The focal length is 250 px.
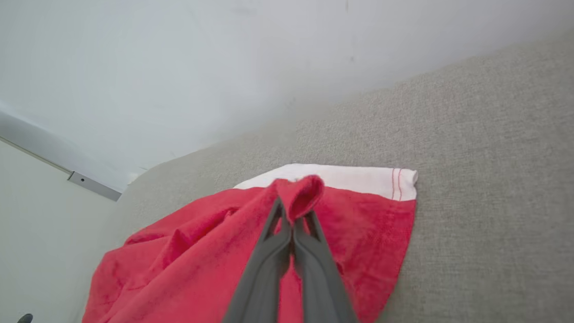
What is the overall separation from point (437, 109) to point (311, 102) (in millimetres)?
424

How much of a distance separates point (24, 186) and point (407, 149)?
1238mm

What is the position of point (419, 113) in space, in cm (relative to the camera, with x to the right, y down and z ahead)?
(11.6, -4.2, 21.7)

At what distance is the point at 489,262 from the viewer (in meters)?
0.128

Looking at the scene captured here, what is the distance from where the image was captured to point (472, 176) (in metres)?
0.159

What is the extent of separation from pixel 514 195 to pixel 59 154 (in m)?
1.298

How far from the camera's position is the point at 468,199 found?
152mm

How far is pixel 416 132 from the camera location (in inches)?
8.08

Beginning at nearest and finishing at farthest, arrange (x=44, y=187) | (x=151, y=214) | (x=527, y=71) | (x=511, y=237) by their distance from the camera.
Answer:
(x=511, y=237), (x=527, y=71), (x=151, y=214), (x=44, y=187)

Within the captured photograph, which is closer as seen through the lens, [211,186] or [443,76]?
[443,76]

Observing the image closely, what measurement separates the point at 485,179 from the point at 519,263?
53mm

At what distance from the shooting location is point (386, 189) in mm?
181

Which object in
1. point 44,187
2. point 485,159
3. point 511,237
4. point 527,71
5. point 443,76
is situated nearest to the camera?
point 511,237

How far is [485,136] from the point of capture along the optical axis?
0.559 feet

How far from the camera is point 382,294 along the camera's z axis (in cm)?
14.5

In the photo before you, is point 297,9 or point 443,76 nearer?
point 443,76

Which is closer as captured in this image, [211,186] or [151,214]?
[211,186]

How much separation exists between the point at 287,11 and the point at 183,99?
39.7cm

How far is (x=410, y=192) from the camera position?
172 mm

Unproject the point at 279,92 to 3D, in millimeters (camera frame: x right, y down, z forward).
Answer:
(-18, -166, 608)

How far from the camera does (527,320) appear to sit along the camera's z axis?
0.353 feet

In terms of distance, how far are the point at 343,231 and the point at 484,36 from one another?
44.9cm

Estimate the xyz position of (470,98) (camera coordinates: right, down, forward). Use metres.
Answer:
(0.148, -0.051, 0.197)
